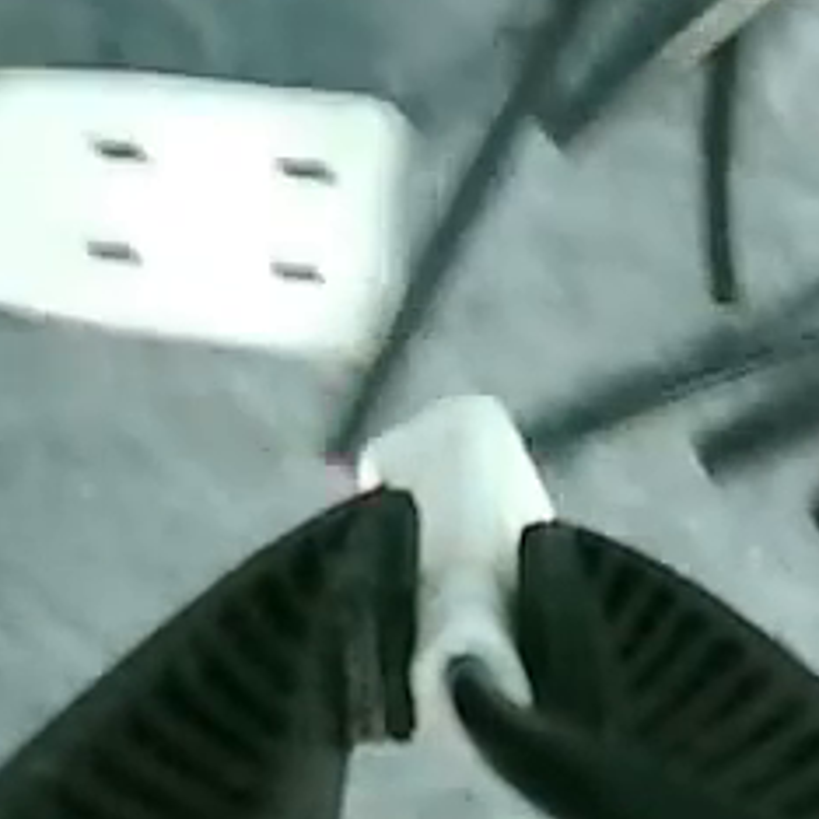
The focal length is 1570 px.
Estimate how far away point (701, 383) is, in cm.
20.8
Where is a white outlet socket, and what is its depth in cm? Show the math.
Location: (166, 201)
Opposite edges: (147, 337), (180, 74)
Apparent size = sqrt((180 - 147)^2 + (337 - 74)^2) = 265 px
Actual size ≈ 3.3 cm
Distance from the camera = focal length * actual size / apparent size = 1570 * 3.3 / 265 = 19.6 cm
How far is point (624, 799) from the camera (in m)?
0.089
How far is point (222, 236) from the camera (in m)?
0.194
